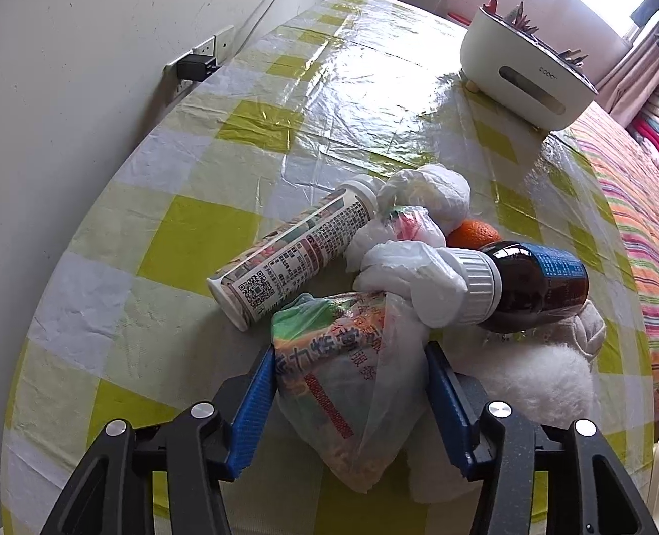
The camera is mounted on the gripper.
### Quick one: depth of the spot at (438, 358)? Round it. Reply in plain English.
Roughly 4 in.

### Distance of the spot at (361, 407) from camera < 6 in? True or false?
True

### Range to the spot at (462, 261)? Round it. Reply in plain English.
The camera is 4 in from the spot at (462, 261).

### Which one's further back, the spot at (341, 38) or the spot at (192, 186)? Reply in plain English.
My answer is the spot at (341, 38).

